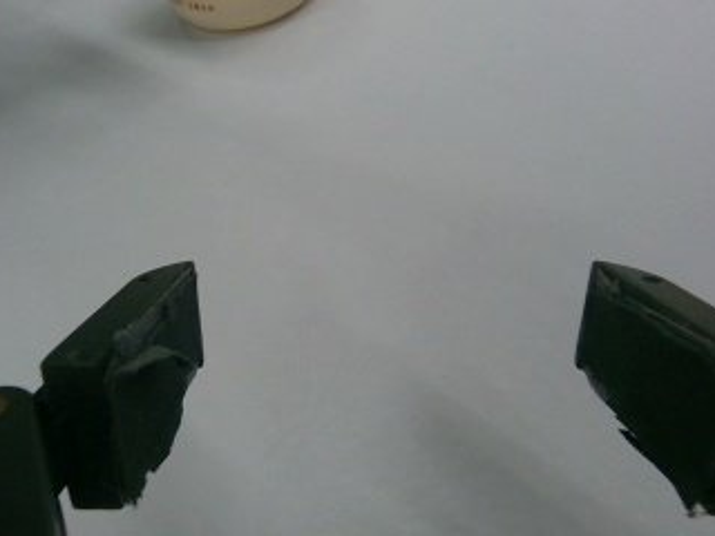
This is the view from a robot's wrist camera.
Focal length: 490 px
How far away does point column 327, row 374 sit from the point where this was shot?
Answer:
That's 16 cm.
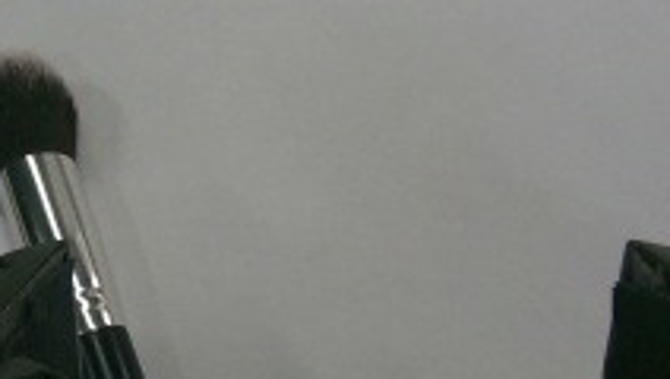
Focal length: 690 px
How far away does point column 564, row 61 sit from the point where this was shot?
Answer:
That's 23 cm.
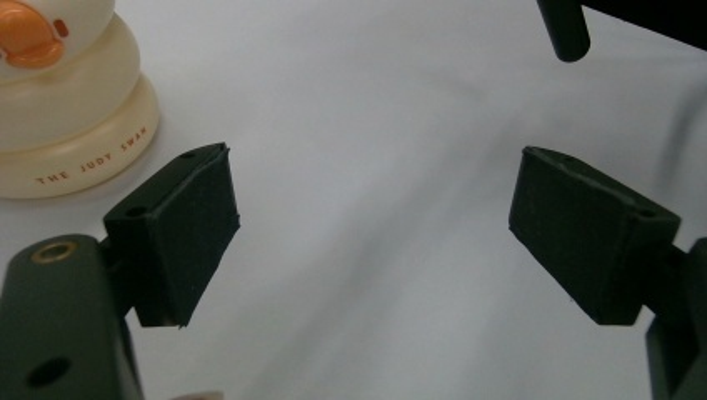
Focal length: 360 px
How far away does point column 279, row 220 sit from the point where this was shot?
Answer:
That's 19 cm.
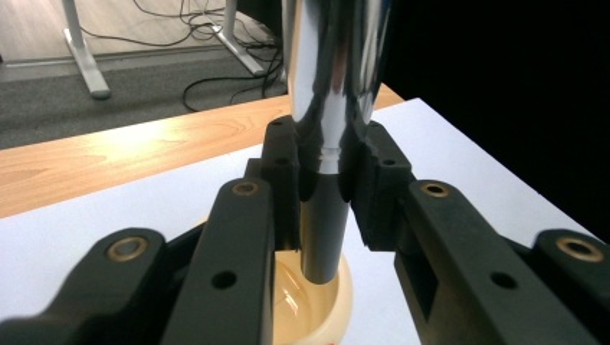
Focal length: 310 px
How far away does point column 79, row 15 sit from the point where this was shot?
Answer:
That's 164 cm.
